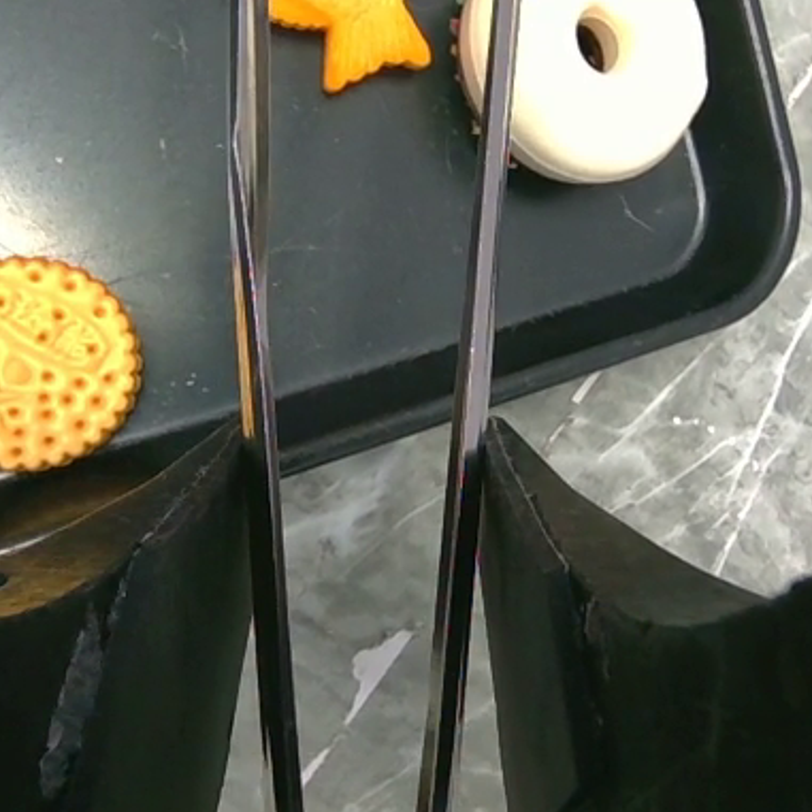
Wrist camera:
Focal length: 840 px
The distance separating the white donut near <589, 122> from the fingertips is 0.107m.
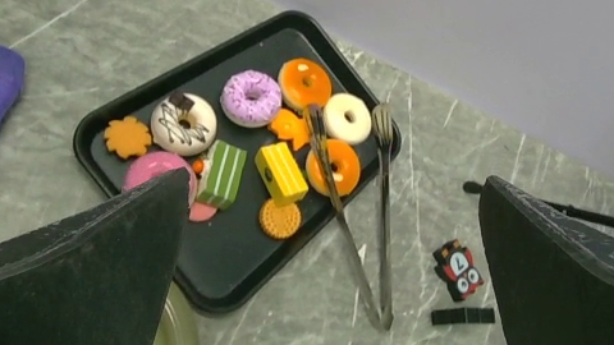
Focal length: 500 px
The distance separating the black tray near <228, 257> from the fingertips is 0.416m.
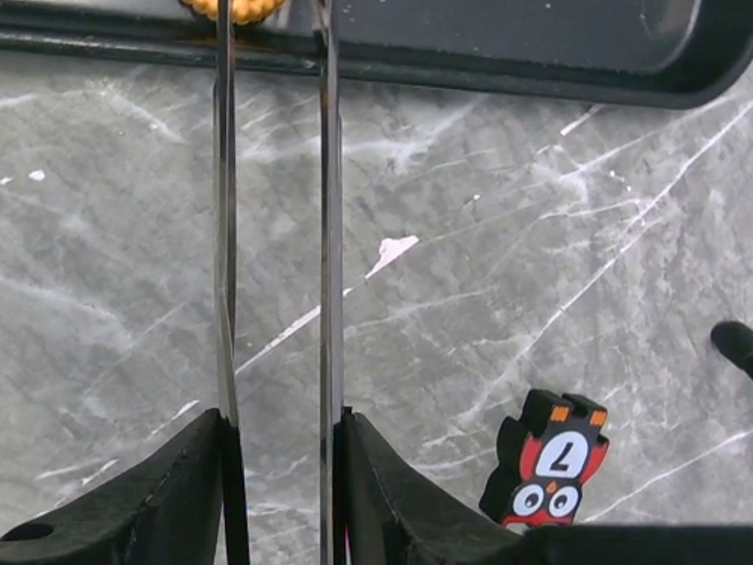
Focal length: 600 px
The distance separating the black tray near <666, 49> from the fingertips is 0.243m.
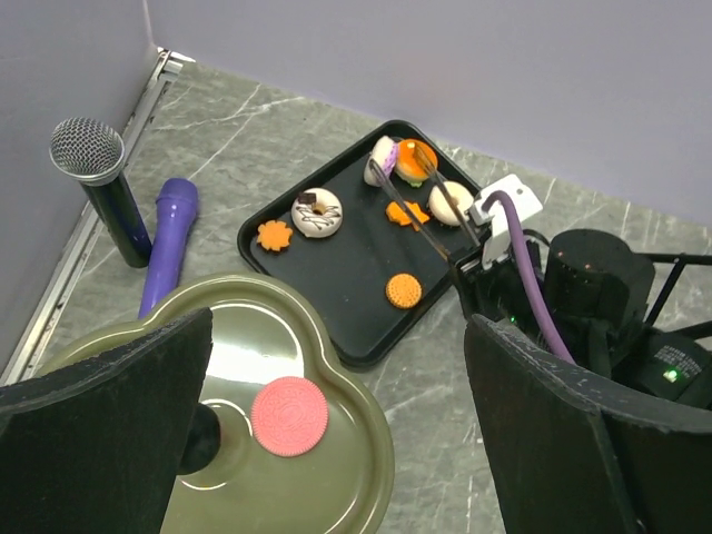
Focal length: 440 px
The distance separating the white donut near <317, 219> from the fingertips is 0.430m.
